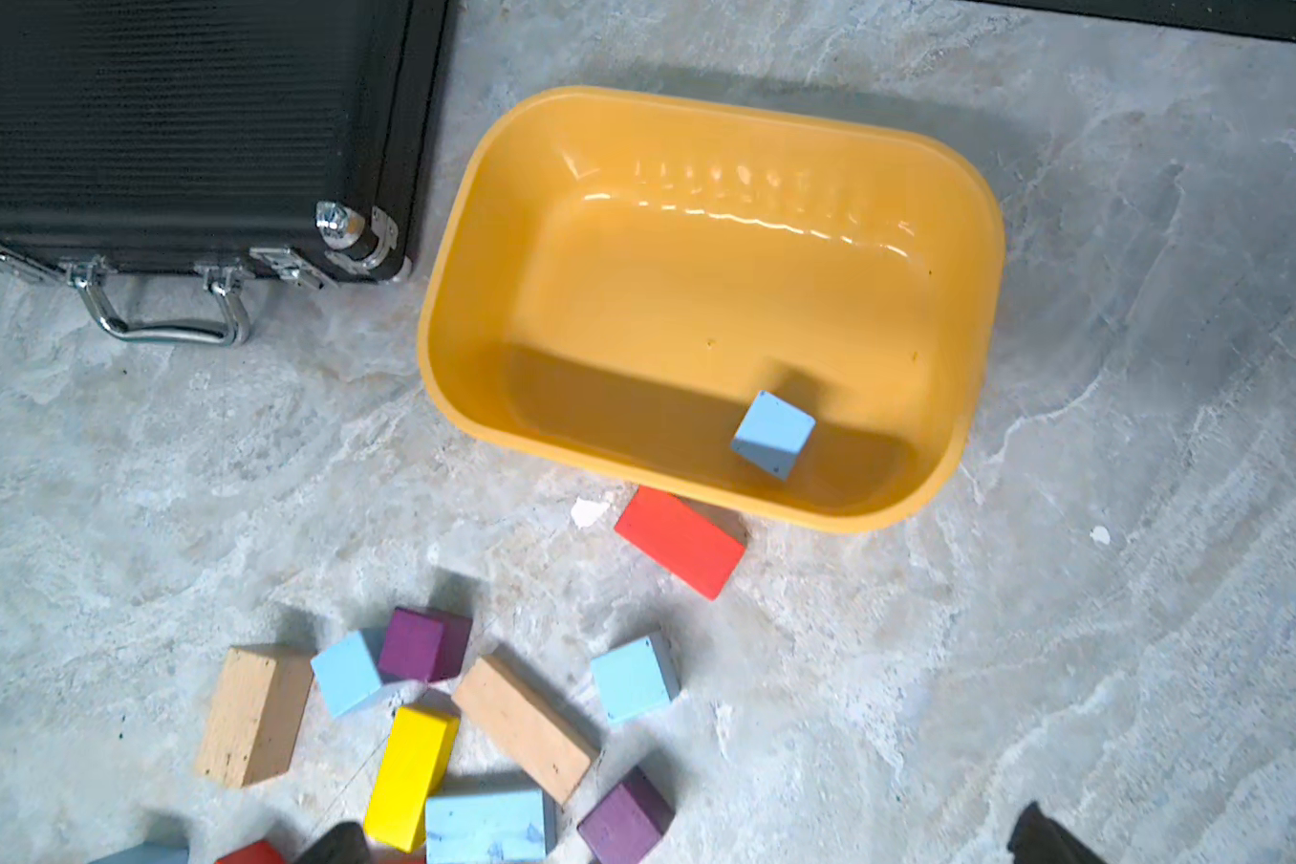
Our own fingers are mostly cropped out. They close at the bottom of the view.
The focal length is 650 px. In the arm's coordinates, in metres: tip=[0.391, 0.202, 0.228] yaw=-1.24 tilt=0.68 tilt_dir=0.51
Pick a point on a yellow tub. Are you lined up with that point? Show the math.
Yellow tub: at (474, 221)
Spot straight below the gripper: (746, 702)
Gap right in the image ≈ -0.131 m
Gap up in the image ≈ 0.218 m
Image right, in the arm's axes = (cos(yaw), sin(yaw)) = (cos(-1.24), sin(-1.24)) = (0.325, -0.946)
Image up, in the arm's axes = (-sin(yaw), cos(yaw)) = (0.946, 0.325)
Move = gap right × image right + gap up × image up = -0.131 × (0.325, -0.946) + 0.218 × (0.946, 0.325) = (0.164, 0.195) m
Goal = tip + move = (0.391, 0.202) + (0.164, 0.195) = (0.555, 0.397) m
Length of the move = √(0.164² + 0.195²) = 0.255 m
Lined up (within 0.02 m)? 0.255 ≥ 0.02, so no
